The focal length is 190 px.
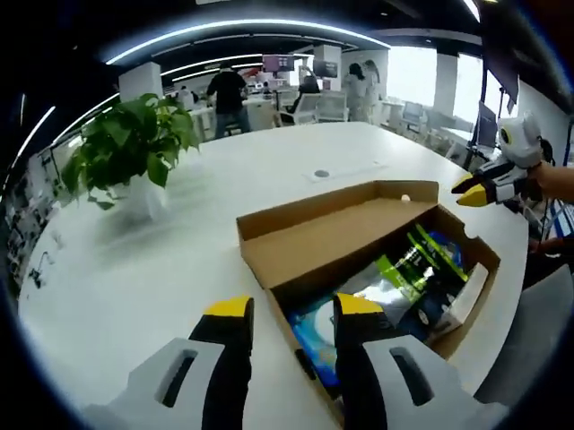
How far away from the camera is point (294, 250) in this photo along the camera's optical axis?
0.23 m

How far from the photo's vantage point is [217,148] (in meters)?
0.74

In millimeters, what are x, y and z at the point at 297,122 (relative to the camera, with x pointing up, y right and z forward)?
(1288, 45, 2466)

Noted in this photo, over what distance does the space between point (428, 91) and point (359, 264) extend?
212.28 inches

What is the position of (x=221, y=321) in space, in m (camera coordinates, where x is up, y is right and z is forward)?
(-0.050, -0.034, 0.072)

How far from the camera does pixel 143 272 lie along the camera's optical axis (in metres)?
0.26

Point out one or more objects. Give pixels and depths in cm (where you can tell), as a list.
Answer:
- broad white bench (134, 277)
- open brown cardboard shoe box (355, 247): 19.5 cm
- leafy potted plant (126, 148)

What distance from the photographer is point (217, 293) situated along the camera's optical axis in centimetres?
24.3

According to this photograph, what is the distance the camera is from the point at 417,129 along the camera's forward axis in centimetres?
352.1

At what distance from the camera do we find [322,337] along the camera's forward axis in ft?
0.55

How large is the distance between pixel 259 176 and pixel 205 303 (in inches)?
14.56

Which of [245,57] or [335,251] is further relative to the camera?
[245,57]

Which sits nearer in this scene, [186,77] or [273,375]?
[273,375]

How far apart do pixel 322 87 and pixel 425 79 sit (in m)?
2.92

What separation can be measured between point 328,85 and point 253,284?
4.02 m

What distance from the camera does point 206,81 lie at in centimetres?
458.3

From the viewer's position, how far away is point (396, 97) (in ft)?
12.96

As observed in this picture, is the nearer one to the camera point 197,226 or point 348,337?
point 348,337
